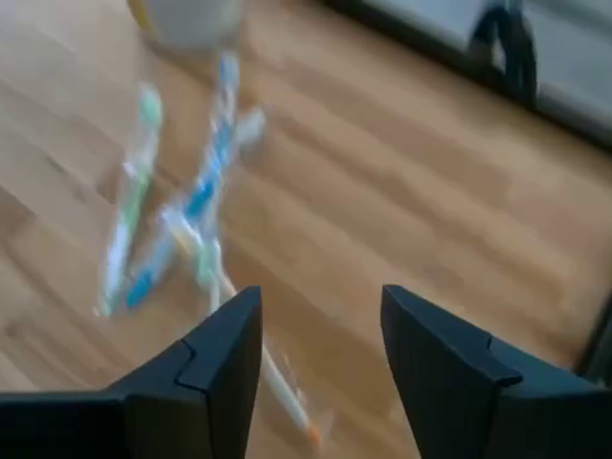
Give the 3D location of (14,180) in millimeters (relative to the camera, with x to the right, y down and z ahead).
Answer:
(-242, -41, 328)

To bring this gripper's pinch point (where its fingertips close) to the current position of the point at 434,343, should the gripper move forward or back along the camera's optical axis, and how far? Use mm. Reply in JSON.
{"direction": "back", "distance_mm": 34}

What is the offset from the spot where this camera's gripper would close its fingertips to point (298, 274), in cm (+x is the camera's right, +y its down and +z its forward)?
(-1.1, 1.5, 19.5)

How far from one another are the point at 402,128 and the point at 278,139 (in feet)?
0.342

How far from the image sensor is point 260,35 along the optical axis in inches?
15.07

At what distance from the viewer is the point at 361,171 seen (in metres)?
0.335

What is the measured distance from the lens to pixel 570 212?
32.6 cm

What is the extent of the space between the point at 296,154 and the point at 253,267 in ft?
0.330

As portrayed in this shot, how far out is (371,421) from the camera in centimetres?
27.2

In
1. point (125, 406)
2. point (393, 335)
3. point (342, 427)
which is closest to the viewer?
point (125, 406)

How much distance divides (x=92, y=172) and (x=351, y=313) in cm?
23.7

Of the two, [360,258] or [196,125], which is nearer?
[360,258]

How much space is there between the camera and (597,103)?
0.342m

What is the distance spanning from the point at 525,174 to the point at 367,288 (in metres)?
0.162

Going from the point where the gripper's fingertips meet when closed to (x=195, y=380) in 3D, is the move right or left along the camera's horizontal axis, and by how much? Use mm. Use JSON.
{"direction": "left", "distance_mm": 22}

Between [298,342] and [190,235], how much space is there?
11.1 cm

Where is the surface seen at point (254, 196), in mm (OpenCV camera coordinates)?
(-41, -26, 325)

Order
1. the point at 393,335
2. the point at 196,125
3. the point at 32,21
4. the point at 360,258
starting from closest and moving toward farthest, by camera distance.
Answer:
1. the point at 393,335
2. the point at 360,258
3. the point at 196,125
4. the point at 32,21

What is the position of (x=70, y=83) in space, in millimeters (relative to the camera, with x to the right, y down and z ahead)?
(-214, -133, 362)

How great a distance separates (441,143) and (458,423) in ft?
1.008

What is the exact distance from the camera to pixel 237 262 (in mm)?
307

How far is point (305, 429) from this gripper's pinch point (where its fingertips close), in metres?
0.196

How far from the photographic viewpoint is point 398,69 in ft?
1.215

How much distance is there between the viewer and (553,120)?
0.349 metres

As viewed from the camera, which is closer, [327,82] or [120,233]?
[120,233]

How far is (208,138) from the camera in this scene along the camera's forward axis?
0.344 metres

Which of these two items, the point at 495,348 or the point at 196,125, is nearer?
the point at 495,348
